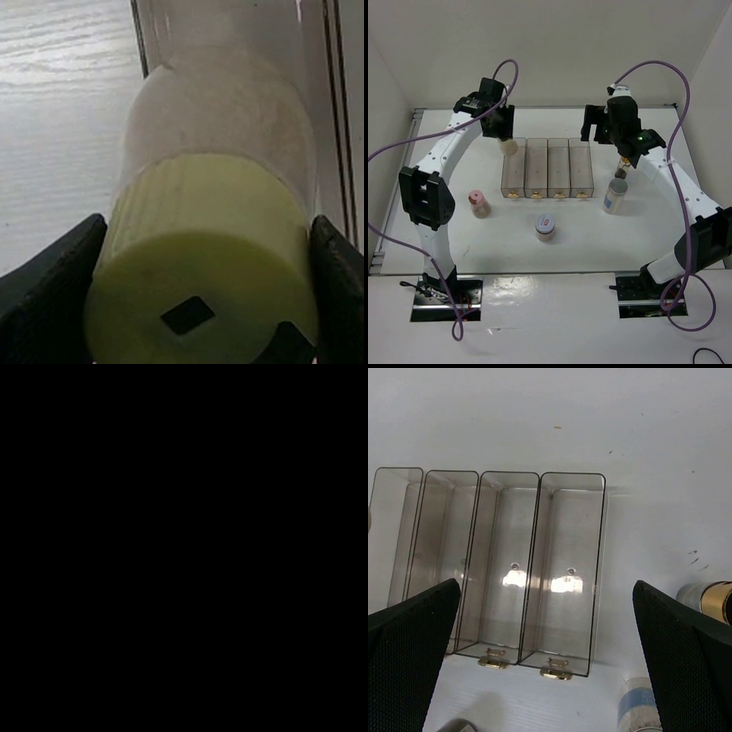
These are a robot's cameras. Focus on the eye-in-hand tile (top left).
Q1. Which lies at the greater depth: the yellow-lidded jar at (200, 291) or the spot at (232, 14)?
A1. Looks like the spot at (232, 14).

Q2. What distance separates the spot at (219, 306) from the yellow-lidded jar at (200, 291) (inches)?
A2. I'd say 0.2 inches.

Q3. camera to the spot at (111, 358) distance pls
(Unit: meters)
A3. Approximately 0.123 meters.

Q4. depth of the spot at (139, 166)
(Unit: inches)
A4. About 5.8 inches from the camera.

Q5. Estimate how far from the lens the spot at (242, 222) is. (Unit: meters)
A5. Somewhere near 0.114 meters.

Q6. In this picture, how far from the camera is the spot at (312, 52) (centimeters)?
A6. 30.9 centimeters.

